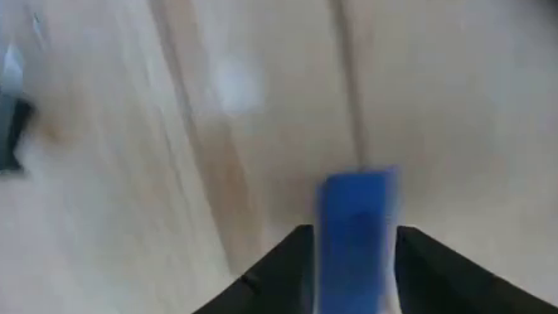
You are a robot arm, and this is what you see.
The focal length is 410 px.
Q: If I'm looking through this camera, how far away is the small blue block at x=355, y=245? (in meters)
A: 0.113 meters
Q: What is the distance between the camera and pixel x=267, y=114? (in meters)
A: 0.110 meters
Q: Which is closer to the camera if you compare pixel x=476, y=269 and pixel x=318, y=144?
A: Pixel x=476, y=269
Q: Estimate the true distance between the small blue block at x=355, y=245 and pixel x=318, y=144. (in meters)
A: 0.030 meters
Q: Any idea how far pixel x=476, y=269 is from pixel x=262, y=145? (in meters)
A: 0.061 meters
